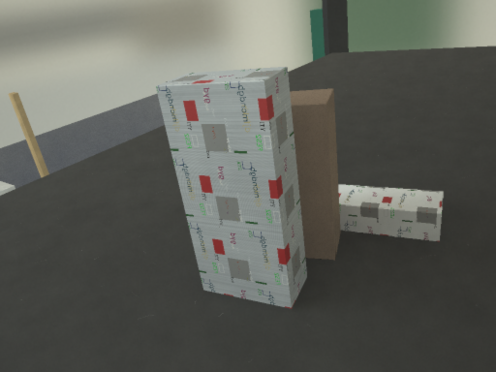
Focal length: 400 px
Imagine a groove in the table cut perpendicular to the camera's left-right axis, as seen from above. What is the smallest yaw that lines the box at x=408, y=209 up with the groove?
approximately 61 degrees
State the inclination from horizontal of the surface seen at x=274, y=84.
approximately 90 degrees
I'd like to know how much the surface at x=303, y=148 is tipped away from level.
approximately 90 degrees
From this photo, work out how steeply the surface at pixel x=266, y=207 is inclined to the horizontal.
approximately 90 degrees
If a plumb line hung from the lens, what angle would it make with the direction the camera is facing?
approximately 65 degrees
